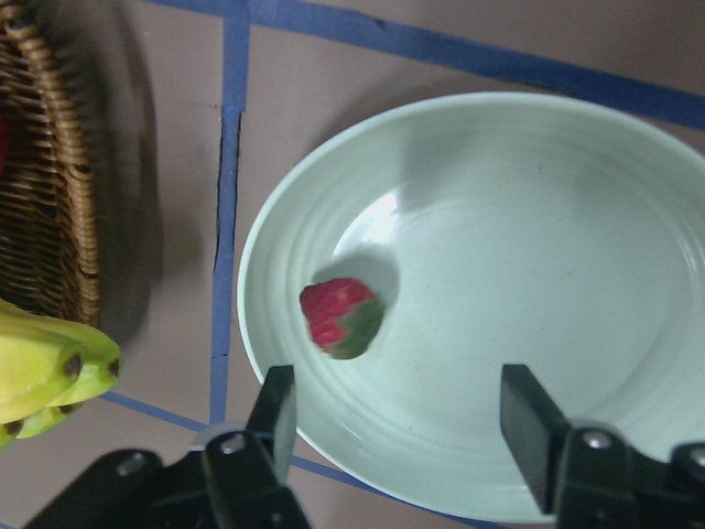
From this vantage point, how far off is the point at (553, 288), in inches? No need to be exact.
8 in.
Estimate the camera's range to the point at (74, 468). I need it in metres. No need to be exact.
0.35 m.
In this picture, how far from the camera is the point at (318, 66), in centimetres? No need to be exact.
19 cm.
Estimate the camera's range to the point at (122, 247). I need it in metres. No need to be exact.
0.25 m.
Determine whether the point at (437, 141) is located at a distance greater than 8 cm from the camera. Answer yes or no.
Yes.
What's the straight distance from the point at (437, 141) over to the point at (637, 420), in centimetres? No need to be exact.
15 cm.
